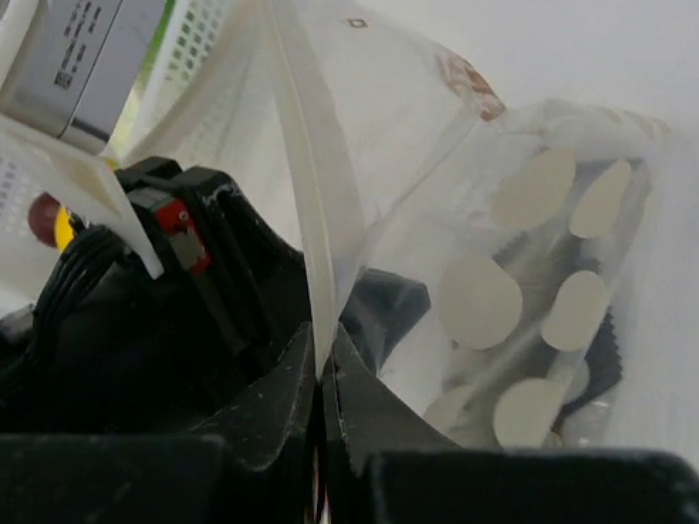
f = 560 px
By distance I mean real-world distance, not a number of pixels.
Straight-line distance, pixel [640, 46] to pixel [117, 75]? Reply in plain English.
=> Around 0.29 m, point to point.
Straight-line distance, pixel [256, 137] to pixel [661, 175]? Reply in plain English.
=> Around 0.31 m, point to point.
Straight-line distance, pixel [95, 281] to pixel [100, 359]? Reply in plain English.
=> Around 0.02 m, point to point.
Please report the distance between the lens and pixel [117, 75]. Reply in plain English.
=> The camera is 0.13 m from pixel [117, 75].
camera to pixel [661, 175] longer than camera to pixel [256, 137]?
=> no
